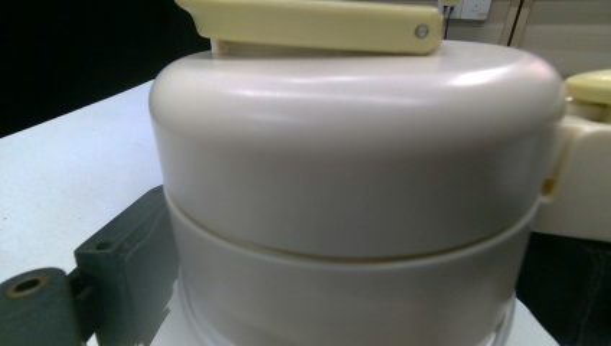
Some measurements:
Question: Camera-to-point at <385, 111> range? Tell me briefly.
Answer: Around 4.4 cm.

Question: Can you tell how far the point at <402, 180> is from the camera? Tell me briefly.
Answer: Maybe 4.6 cm.

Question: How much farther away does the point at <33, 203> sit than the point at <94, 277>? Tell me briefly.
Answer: It's 16.7 cm deeper.

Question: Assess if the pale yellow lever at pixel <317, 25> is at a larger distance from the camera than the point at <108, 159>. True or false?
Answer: False.

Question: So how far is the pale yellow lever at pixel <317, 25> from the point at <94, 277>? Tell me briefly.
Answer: Estimated: 6.3 cm.

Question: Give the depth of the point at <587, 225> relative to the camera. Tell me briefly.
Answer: Maybe 6.1 cm.

